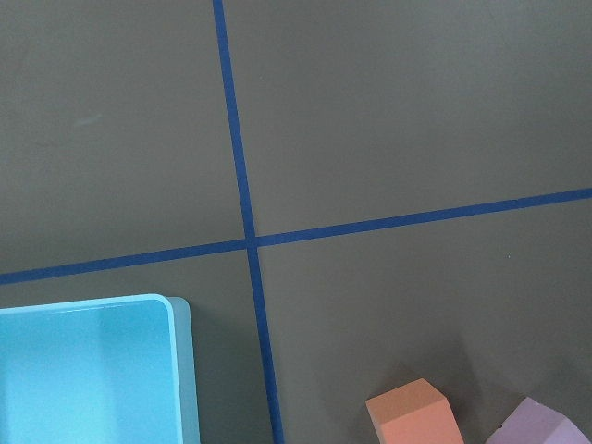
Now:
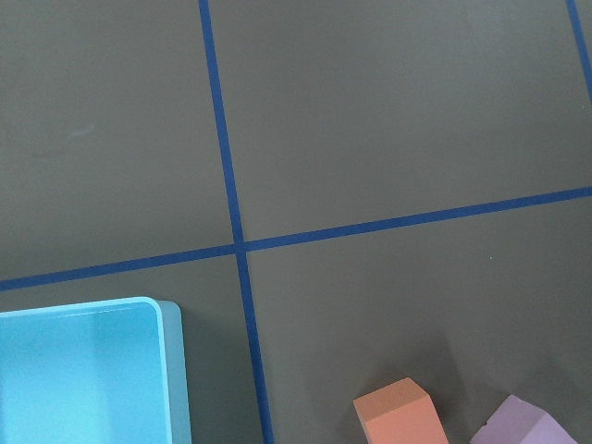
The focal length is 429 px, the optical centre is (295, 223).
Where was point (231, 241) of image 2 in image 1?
[242, 236]
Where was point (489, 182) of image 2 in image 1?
[509, 179]
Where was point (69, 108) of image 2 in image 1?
[75, 96]
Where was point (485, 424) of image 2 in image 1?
[500, 427]
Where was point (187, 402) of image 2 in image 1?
[195, 402]
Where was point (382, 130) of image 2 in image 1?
[399, 124]
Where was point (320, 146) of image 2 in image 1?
[335, 139]
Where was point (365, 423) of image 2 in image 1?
[380, 425]
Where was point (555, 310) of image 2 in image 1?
[573, 311]
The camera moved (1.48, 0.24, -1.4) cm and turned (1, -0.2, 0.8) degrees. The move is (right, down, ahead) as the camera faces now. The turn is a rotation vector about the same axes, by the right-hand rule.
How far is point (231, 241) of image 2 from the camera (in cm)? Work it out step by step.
Same point in image 1: (242, 236)
Lens distortion: small
With the camera's turn undone = (242, 236) rotated by (-1, 0.2, -0.8) degrees = (244, 244)
Parallax in x = 244 - 231 = 13 px
Pixels from centre = 244 - 295 = -51 px
Depth = (focal length * move right - pixels from centre * move ahead) / parallax = (429 * 1.48 - (-51) * (-1.4)) / 13 = (634.92 - 71.4) / 13 = 563.52 / 13 = 43.3 cm
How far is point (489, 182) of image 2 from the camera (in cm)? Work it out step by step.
Same point in image 1: (509, 179)
Lens distortion: small
With the camera's turn undone = (509, 179) rotated by (-1, 0.2, -0.8) degrees = (510, 183)
Parallax in x = 510 - 489 = 21 px
Pixels from centre = 510 - 295 = 215 px
Depth = (focal length * move right - pixels from centre * move ahead) / parallax = (429 * 1.48 - 215 * (-1.4)) / 21 = (634.92 - (-301)) / 21 = 935.92 / 21 = 44.6 cm
